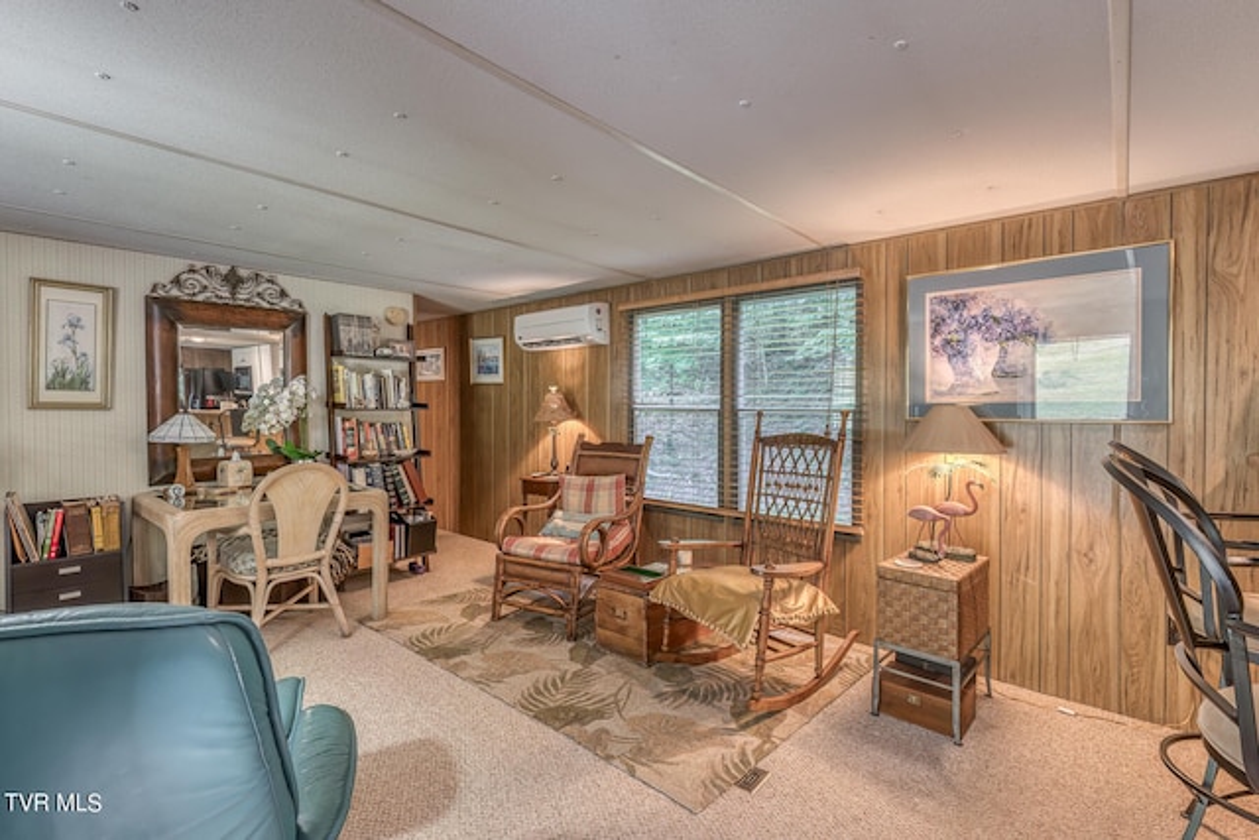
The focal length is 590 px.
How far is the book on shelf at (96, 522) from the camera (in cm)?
342.2
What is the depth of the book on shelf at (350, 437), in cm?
460.5
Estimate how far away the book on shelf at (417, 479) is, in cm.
492.2
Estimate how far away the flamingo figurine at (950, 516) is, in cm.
281.2
